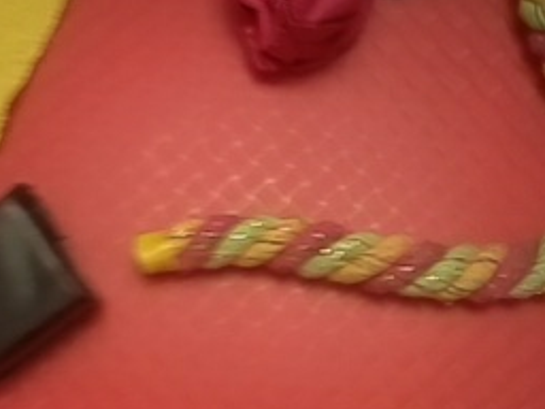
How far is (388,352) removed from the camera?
223 millimetres

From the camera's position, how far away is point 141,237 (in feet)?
0.701

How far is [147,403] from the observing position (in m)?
0.215

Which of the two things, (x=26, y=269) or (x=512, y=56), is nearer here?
(x=26, y=269)

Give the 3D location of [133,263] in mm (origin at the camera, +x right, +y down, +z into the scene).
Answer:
(-45, 18, 226)

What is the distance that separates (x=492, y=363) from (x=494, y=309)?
0.017m

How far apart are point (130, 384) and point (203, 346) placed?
0.026 metres

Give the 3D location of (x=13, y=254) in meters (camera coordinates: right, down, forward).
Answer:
(-0.076, 0.014, 0.203)

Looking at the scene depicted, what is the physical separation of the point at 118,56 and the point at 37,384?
0.369 feet

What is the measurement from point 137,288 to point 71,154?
0.165 ft

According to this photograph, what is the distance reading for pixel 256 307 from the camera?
22.4cm

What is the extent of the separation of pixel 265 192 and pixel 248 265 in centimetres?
2.8

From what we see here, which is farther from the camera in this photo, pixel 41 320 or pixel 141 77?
pixel 141 77

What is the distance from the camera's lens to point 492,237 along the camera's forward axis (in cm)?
23.3

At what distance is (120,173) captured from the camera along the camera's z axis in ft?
0.764

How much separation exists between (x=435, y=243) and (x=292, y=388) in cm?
6.6

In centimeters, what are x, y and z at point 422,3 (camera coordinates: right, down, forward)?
(5.0, -6.8, 25.3)

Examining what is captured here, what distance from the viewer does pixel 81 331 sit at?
220 mm

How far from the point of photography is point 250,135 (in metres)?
0.238

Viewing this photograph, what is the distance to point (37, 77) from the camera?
240mm

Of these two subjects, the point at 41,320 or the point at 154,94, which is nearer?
the point at 41,320
